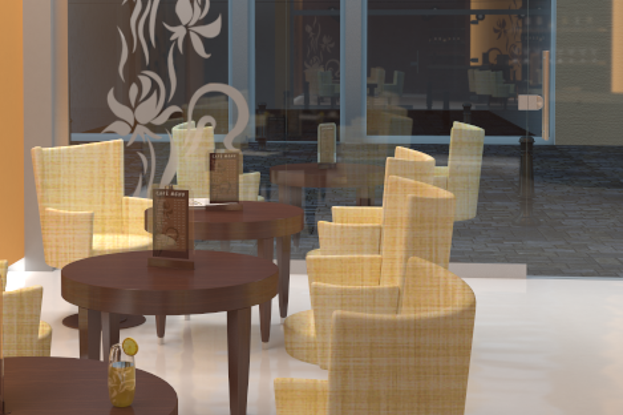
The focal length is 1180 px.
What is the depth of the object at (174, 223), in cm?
474.3
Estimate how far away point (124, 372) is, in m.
2.866
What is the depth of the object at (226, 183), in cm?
643.5
